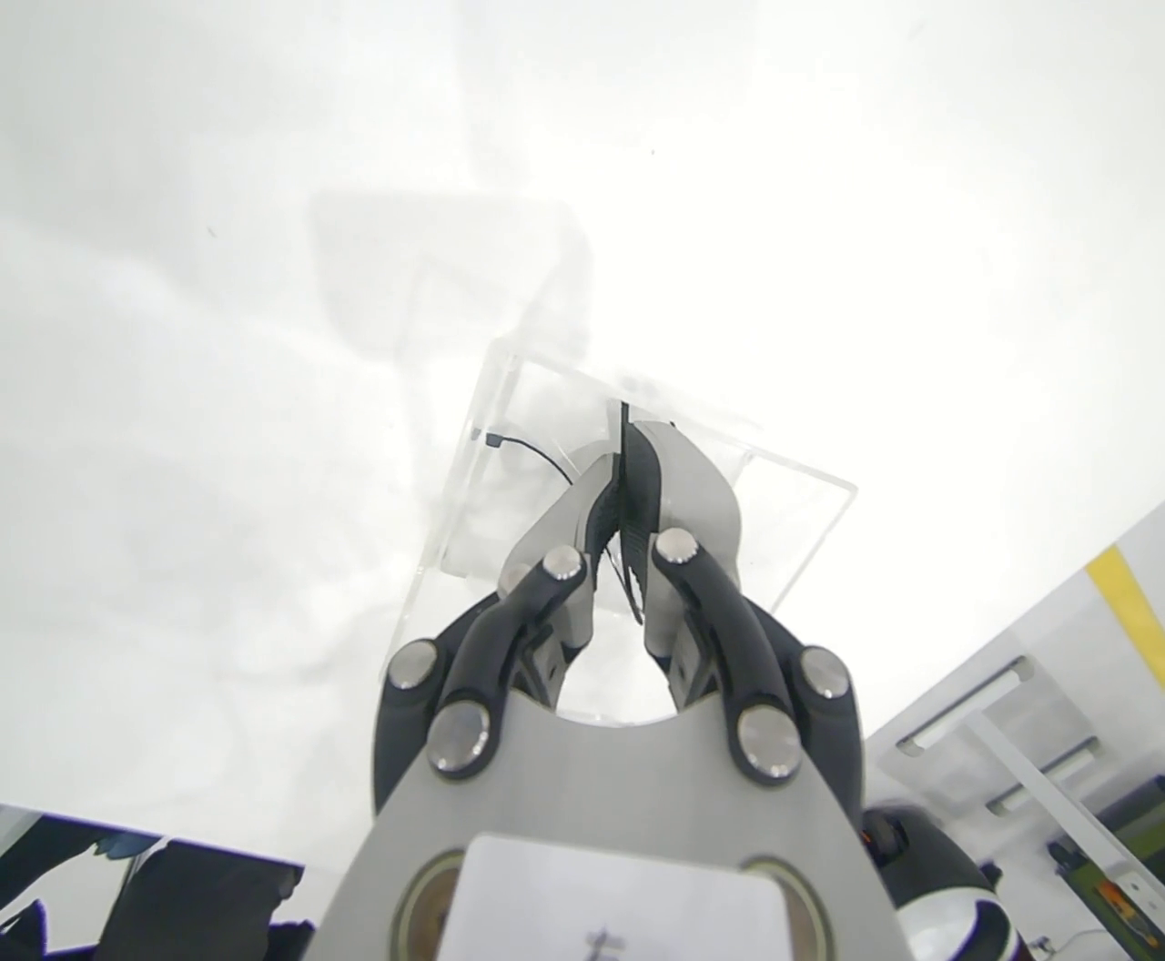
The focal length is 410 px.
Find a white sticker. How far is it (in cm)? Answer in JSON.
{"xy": [528, 899], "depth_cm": 4.5}
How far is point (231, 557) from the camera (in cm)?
12.8
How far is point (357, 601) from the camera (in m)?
0.140
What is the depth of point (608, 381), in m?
0.124
